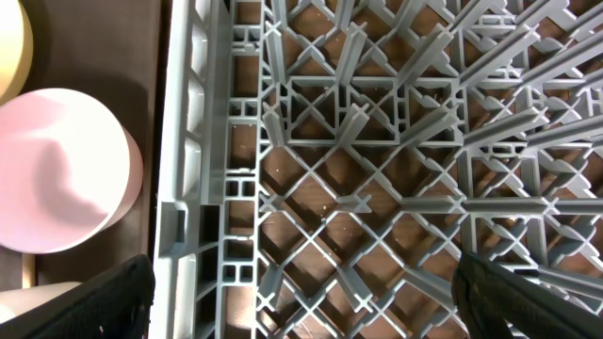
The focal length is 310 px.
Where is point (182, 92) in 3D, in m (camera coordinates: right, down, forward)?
(-0.066, -0.043, 0.172)

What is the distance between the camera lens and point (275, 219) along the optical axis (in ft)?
0.85

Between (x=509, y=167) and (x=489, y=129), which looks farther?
(x=509, y=167)

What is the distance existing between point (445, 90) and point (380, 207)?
0.12m

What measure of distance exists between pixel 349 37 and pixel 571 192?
0.729 ft

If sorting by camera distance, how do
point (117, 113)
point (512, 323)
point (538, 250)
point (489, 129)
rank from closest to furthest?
point (512, 323), point (489, 129), point (538, 250), point (117, 113)

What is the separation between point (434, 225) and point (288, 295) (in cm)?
13.3

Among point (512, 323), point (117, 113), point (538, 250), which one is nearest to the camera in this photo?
point (512, 323)

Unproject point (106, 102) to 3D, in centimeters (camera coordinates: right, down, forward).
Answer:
(-17.2, -5.9, 27.2)

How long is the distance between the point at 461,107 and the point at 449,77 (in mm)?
29

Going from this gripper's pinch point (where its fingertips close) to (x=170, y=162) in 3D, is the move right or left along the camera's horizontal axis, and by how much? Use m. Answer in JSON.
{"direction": "left", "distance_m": 0.069}

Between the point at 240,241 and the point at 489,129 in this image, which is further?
the point at 240,241

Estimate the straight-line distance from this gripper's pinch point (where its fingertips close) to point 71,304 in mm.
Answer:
57

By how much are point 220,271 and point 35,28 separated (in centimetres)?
28.2

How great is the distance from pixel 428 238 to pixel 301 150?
13.0 centimetres

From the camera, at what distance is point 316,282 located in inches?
10.00

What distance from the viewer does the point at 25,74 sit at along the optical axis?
26.9cm

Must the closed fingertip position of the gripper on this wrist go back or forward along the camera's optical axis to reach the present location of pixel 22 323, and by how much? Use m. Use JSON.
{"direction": "back", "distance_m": 0.036}

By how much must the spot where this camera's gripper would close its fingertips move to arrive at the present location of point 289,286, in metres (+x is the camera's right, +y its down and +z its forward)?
(-0.007, 0.059, 0.147)

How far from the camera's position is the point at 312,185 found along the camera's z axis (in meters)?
0.26

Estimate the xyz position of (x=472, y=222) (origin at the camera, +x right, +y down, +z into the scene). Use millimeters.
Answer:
(139, 44, 242)

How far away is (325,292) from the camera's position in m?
0.23

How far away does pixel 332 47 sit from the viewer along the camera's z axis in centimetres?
27.4

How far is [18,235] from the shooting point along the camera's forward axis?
0.722ft

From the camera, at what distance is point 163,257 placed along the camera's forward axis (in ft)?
0.52

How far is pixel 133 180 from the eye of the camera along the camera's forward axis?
0.23 metres

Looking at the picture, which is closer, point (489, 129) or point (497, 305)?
point (497, 305)
